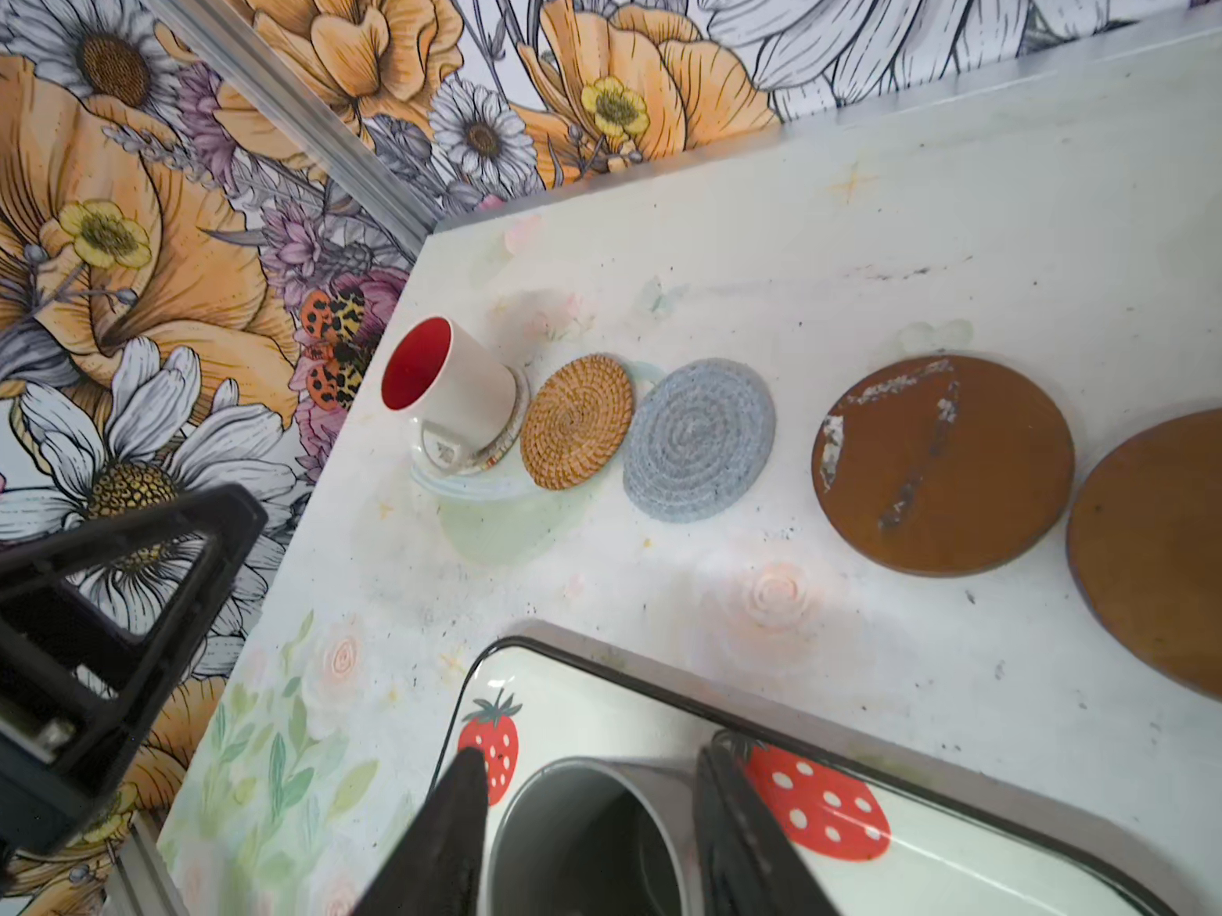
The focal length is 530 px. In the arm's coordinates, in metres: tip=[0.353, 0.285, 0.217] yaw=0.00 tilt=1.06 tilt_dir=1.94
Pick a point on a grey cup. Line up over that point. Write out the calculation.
Grey cup: at (583, 839)
Going straight down, the gripper lands at: (816, 768)
Error right in the image: about -0.095 m
Error up in the image: about -0.025 m
Image right, in the arm's axes = (cos(yaw), sin(yaw)) = (cos(0.00), sin(0.00)) = (1.000, 0.000)
Image up, in the arm's axes = (-sin(yaw), cos(yaw)) = (0.000, 1.000)
Move = error right * image right + error up * image up = -0.095 * (1.000, 0.000) + (-0.025) * (0.000, 1.000) = (-0.095, -0.025) m
Goal = tip + move = (0.353, 0.285) + (-0.095, -0.025) = (0.258, 0.260) m
Distance to move = sqrt((-0.095)^2 + (-0.025)^2) = 0.098 m
Already lined up (within 0.02 m)? 0.098 >= 0.02, so no
